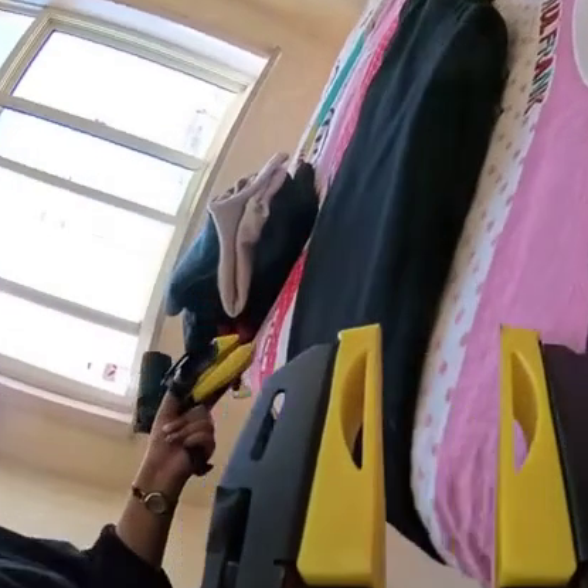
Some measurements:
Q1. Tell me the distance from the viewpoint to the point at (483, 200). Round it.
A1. about 0.21 metres

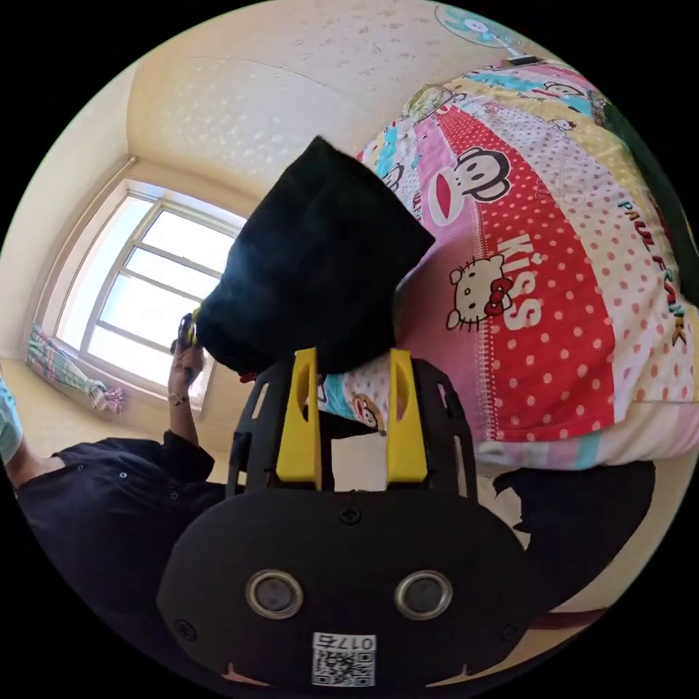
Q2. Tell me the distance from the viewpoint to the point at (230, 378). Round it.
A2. about 1.38 metres

